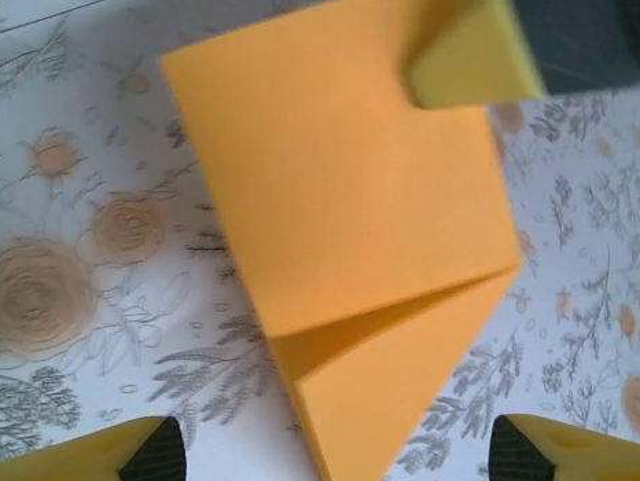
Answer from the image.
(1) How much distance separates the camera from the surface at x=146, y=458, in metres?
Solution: Roughly 0.078 m from the viewpoint.
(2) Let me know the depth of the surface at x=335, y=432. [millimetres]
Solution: 193 mm or so.
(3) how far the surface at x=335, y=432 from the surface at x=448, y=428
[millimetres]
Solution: approx 96 mm
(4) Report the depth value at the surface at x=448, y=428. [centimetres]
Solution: Around 26.5 cm.
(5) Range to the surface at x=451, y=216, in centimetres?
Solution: The surface at x=451, y=216 sits about 18.4 cm away.
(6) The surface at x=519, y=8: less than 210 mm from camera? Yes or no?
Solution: Yes
